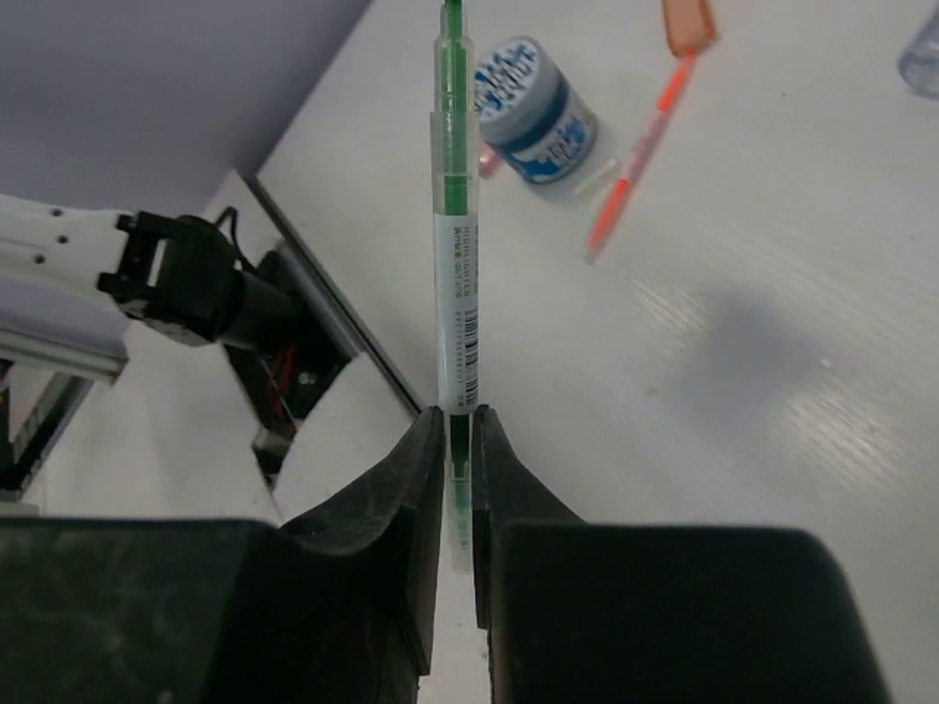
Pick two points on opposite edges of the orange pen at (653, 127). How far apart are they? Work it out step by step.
True size: about 14.4 cm
Edge pixels: (587, 259), (692, 52)
Apparent size = sqrt((692 - 587)^2 + (259 - 52)^2) = 232 px
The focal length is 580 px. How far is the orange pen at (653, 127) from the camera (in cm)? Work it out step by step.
Distance from the camera = focal length * true size / apparent size = 580 * 14.4 / 232 = 36.0 cm
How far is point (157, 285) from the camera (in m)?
0.403
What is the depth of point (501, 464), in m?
0.102
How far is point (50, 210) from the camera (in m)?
0.394
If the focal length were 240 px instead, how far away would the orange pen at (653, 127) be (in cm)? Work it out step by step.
Distance from the camera = focal length * true size / apparent size = 240 * 14.4 / 232 = 14.9 cm
